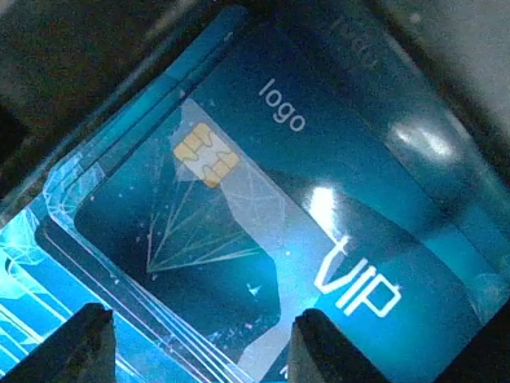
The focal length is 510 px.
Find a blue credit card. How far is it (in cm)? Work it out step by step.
Location: (263, 207)
Edges: (208, 338), (391, 155)
Size in pixels = sqrt((391 - 208)**2 + (338 - 155)**2) = 259 px
Actual size ~ 5.4 cm
Depth = focal length * actual size / size in pixels = 510 * 5.4 / 259 = 10.6 cm
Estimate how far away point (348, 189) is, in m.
0.10
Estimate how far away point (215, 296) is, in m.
0.10
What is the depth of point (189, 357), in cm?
11.3
